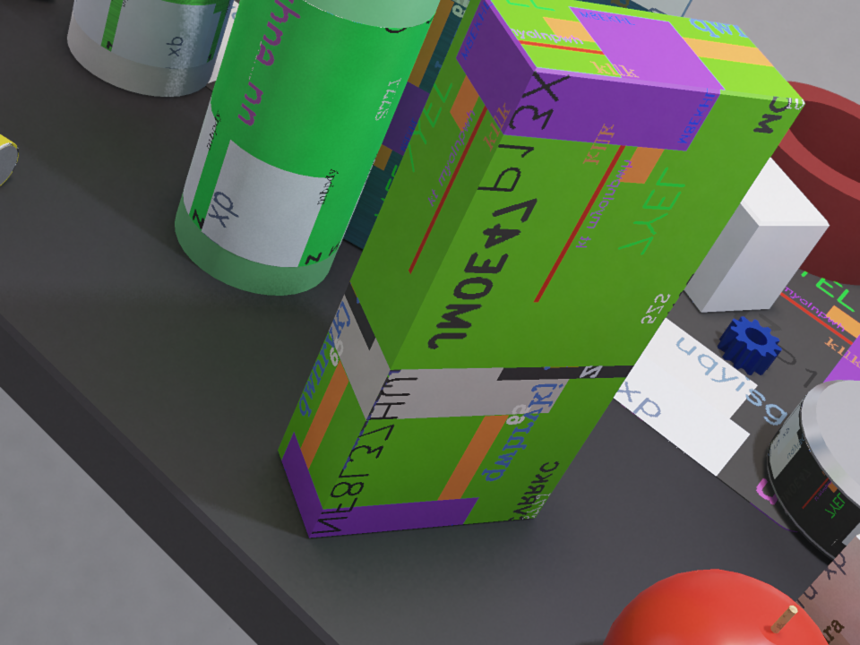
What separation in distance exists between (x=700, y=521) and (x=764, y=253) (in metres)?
0.146

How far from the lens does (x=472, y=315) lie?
1.169 ft

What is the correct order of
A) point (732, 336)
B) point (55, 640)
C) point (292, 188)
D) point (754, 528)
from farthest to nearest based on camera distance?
point (55, 640)
point (732, 336)
point (754, 528)
point (292, 188)

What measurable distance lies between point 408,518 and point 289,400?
64mm

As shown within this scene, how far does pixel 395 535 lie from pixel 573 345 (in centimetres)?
9.3

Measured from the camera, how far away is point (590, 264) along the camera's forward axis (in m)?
0.359

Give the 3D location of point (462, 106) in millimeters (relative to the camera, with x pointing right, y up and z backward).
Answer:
(8, 55, -326)

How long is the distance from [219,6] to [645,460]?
0.260m

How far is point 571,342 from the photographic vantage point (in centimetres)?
38.3

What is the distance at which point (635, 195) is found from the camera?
0.344m

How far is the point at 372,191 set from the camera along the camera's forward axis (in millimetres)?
513

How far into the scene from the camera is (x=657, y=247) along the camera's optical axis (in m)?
0.364

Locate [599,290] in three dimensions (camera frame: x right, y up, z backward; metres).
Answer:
(0.049, 0.009, -0.369)

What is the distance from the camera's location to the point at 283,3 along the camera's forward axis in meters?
0.415

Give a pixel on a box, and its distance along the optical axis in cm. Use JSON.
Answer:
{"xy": [526, 258], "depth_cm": 34.6}

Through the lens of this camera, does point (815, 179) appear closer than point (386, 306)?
No

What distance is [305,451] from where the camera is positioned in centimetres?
41.1

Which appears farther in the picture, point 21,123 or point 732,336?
point 732,336
